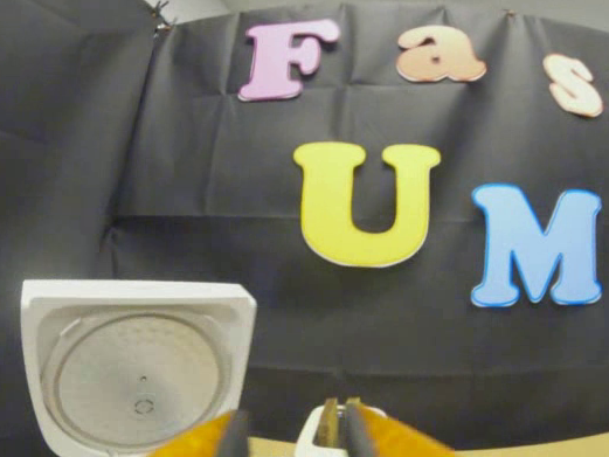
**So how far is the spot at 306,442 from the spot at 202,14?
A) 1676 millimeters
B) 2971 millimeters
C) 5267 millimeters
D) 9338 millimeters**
B)

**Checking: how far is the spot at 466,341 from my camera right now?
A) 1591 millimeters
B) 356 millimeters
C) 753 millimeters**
C)

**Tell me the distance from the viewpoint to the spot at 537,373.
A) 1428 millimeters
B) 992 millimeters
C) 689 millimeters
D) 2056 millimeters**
C)

